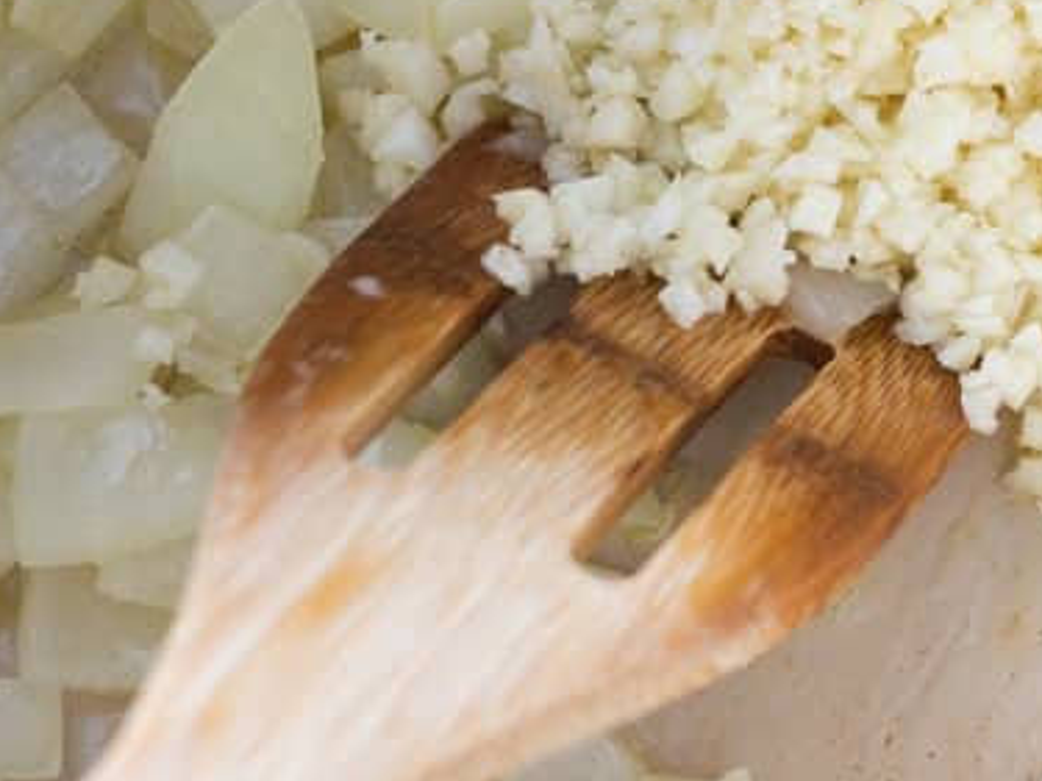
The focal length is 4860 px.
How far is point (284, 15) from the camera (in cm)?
47.2
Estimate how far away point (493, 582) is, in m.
0.413
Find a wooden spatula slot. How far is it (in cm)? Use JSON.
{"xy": [707, 459], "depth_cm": 46.4}
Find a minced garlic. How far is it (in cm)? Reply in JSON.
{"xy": [1007, 182], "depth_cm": 45.1}
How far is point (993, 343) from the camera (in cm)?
45.1
